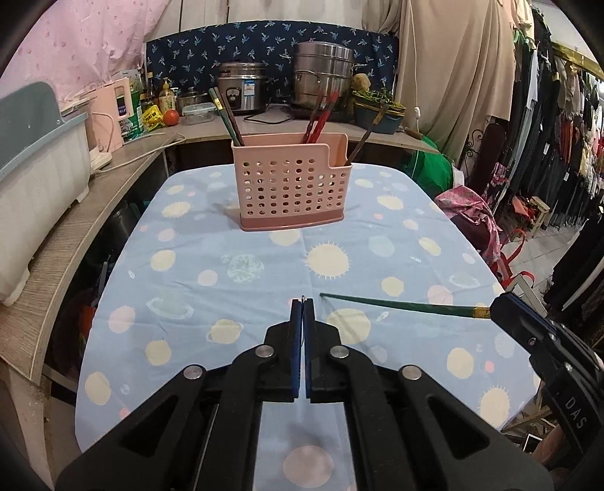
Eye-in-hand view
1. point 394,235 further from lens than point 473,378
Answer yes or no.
yes
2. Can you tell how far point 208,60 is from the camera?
The depth is 0.886m.
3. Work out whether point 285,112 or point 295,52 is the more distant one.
It's point 285,112.
